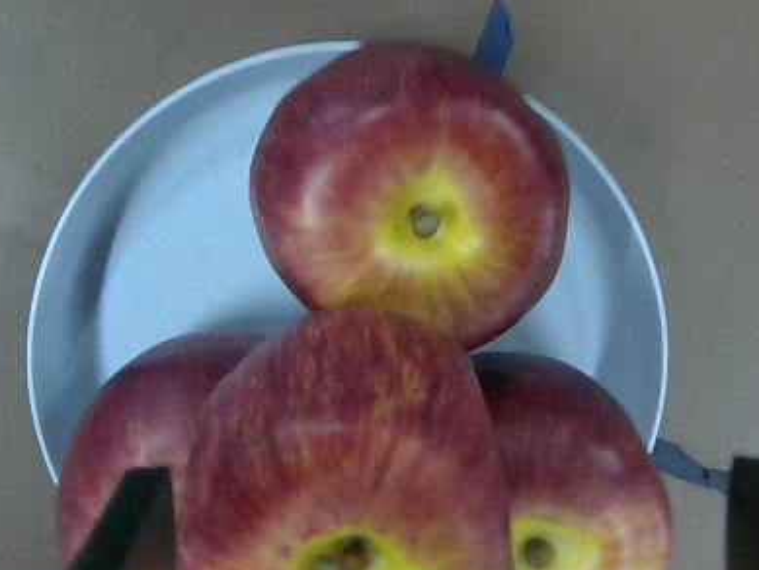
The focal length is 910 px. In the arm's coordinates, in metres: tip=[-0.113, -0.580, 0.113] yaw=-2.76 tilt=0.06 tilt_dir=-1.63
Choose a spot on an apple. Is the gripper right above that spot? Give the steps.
Apple: at (346, 467)
Going straight down, the gripper lands at: (446, 483)
Gap right in the image: about -0.018 m
Gap up in the image: about 0.007 m
Image right, in the arm's axes = (cos(yaw), sin(yaw)) = (cos(-2.76), sin(-2.76)) = (-0.928, -0.372)
Image up, in the arm's axes = (-sin(yaw), cos(yaw)) = (0.372, -0.928)
Move = gap right * image right + gap up * image up = -0.018 * (-0.928, -0.372) + 0.007 * (0.372, -0.928) = (0.019, 0.000) m
Target = tip + move = (-0.113, -0.580) + (0.019, 0.000) = (-0.094, -0.580) m
Length of the move = sqrt(0.019^2 + 0.000^2) = 0.019 m
Lined up (within 0.02 m)? 0.019 < 0.02, so yes
